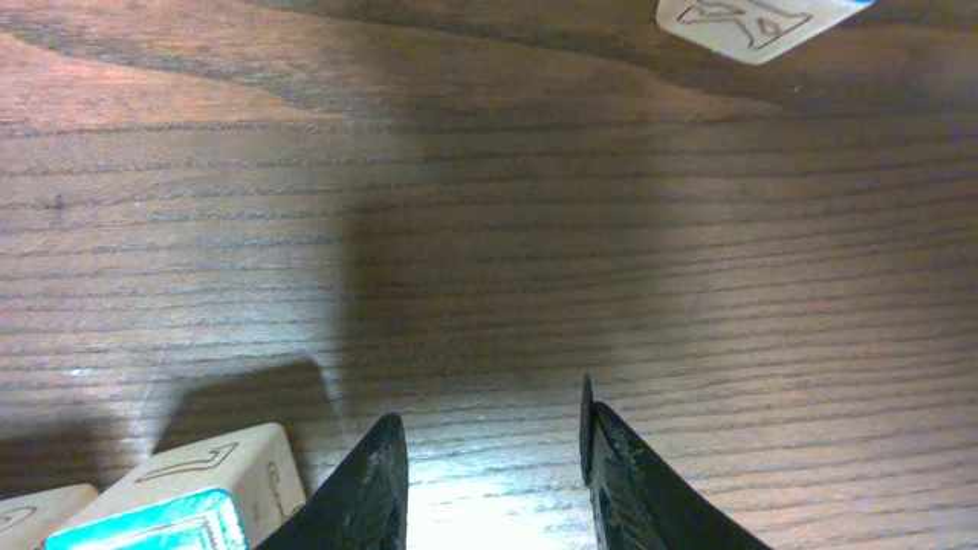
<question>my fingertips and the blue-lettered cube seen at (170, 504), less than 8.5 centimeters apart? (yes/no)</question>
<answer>yes</answer>
